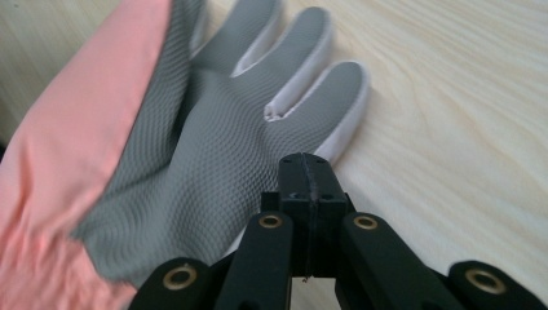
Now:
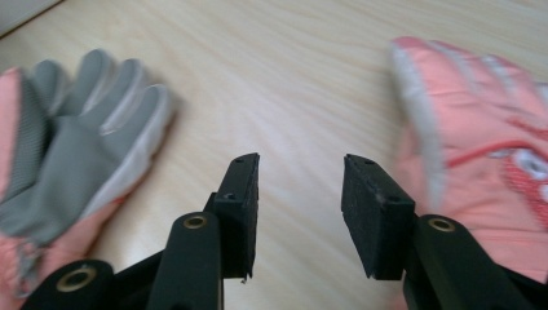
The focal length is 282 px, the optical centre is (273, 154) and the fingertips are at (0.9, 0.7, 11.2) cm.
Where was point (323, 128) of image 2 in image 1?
out of view
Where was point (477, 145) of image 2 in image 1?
out of view
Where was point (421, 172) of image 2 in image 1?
out of view
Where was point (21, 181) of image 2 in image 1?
[140, 164]
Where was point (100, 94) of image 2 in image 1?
[260, 52]
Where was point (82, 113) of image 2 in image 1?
[234, 72]
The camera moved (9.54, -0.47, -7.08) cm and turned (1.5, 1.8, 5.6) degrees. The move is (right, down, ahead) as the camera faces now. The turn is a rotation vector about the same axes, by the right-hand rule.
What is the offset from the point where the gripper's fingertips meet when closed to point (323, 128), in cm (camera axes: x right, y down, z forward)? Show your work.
Match in image 1: out of view, so can't triangulate
Depth: about 20.1 cm
Right of the camera = (x - centre x) * depth / focal length = (323 - 273) * 20.1 / 282 = 3.6 cm
Down from the camera = (y - centre y) * depth / focal length = (128 - 154) * 20.1 / 282 = -1.9 cm
Offset = (right, down, depth) - fingertips = (3.6, -1.9, 20.1) - (0.9, 0.7, 11.2) = (2.7, -2.6, 8.9) cm
Would closing now pinch that exact spot? no
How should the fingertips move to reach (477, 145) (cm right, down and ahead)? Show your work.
Match in image 1: out of view, so can't triangulate
Depth: about 13.2 cm
Right of the camera: about 9.7 cm
Down from the camera: about -0.4 cm
Offset = (right, down, depth) - fingertips = (9.7, -0.4, 13.2) - (0.9, 0.7, 11.2) = (8.8, -1.1, 2.0) cm
Would closing now pinch that exact spot? no
